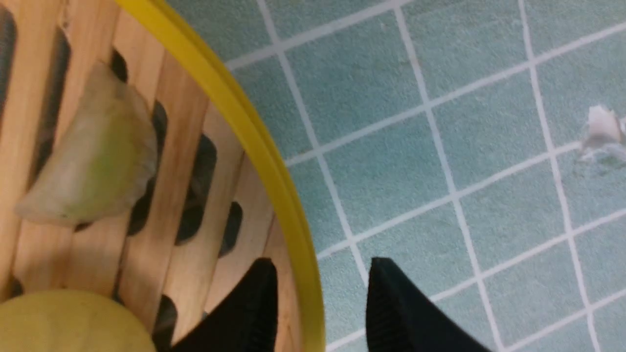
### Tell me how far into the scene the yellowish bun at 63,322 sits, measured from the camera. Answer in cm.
11.0 cm

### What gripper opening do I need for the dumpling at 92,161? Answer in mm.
25 mm

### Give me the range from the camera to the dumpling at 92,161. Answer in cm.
11.3 cm

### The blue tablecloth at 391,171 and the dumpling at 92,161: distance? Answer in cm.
10.7 cm

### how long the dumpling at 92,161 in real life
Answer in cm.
4.1 cm

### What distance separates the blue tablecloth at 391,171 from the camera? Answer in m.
0.175 m

